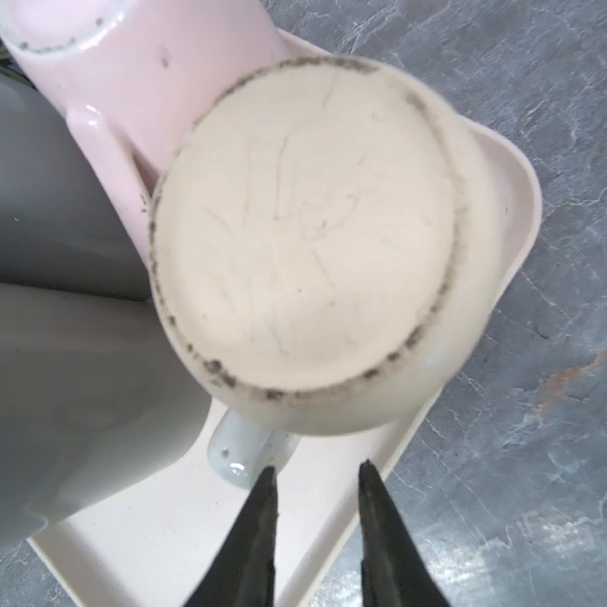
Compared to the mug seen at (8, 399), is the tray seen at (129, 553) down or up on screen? Down.
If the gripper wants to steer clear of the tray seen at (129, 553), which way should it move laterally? Right.
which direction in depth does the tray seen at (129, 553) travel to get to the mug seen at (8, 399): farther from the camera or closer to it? Closer.
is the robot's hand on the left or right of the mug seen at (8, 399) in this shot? Right.
